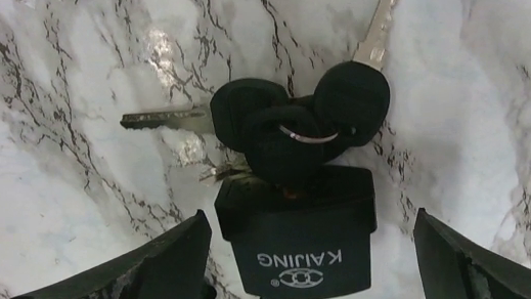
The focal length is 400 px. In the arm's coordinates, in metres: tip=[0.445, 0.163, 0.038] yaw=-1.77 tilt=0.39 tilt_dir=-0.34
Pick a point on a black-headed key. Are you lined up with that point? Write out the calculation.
Black-headed key: at (352, 91)
Spot straight below the gripper: (310, 223)
Offset right in the picture ≈ 0.016 m
Offset up in the picture ≈ 0.047 m
Picture right, in the arm's axes = (cos(yaw), sin(yaw)) = (cos(-1.77), sin(-1.77)) = (-0.198, -0.980)
Picture up, in the arm's axes = (-sin(yaw), cos(yaw)) = (0.980, -0.198)
Move = offset right · picture right + offset up · picture up = 0.016 · (-0.198, -0.980) + 0.047 · (0.980, -0.198) = (0.043, -0.025) m
Goal = tip + move = (0.445, 0.163) + (0.043, -0.025) = (0.488, 0.138) m
Distance to move = √(0.043² + (-0.025)²) = 0.050 m
Lined up (within 0.02 m)? 0.050 ≥ 0.02, so no
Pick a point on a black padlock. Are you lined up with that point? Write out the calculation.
Black padlock: at (300, 244)
Spot straight below the gripper: (310, 223)
Offset right in the picture ≈ -0.003 m
Offset up in the picture ≈ -0.004 m
Picture right, in the arm's axes = (cos(yaw), sin(yaw)) = (cos(-1.77), sin(-1.77)) = (-0.198, -0.980)
Picture up, in the arm's axes = (-sin(yaw), cos(yaw)) = (0.980, -0.198)
Move = offset right · picture right + offset up · picture up = -0.003 · (-0.198, -0.980) + (-0.004) · (0.980, -0.198) = (-0.003, 0.004) m
Goal = tip + move = (0.445, 0.163) + (-0.003, 0.004) = (0.442, 0.167) m
Distance to move = √((-0.003)² + 0.004²) = 0.005 m
Lined up (within 0.02 m)? 0.005 < 0.02, so yes
